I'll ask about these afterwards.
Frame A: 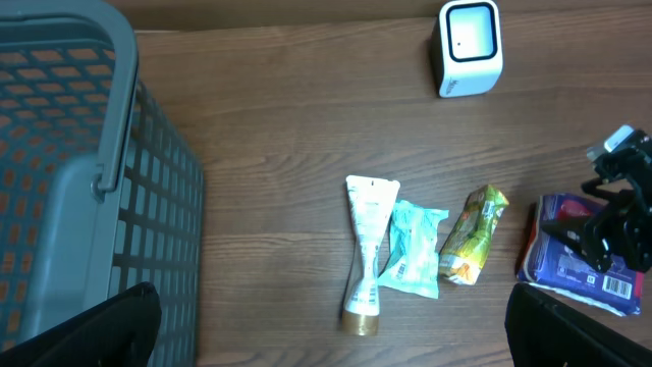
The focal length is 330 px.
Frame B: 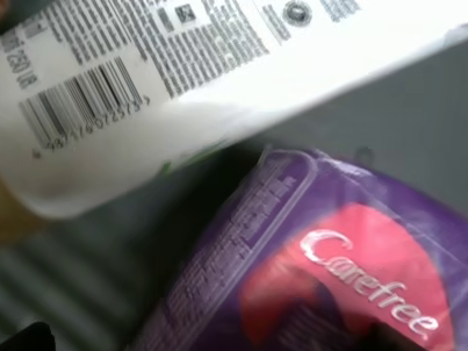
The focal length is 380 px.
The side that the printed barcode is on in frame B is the left.
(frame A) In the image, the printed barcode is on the right.
